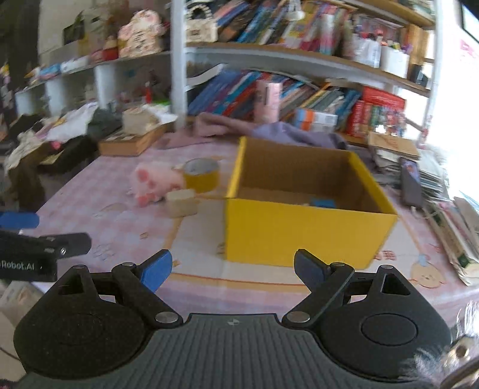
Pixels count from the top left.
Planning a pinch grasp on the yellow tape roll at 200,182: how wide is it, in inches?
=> I'd estimate 3.0 inches.
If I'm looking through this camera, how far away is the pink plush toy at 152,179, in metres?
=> About 0.401 metres.
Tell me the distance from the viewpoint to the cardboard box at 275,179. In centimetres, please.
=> Maybe 47.3 centimetres.
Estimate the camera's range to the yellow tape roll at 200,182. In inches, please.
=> 18.0 inches.
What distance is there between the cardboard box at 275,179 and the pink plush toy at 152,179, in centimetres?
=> They're about 25.2 centimetres apart.
